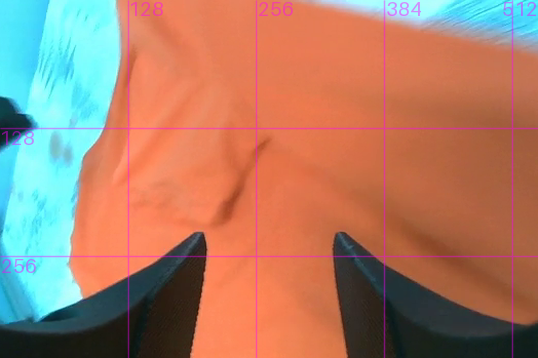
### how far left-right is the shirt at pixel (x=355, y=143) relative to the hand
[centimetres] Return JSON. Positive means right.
{"right_cm": 4.8}

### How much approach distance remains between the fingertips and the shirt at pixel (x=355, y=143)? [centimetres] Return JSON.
{"answer_cm": 8.8}

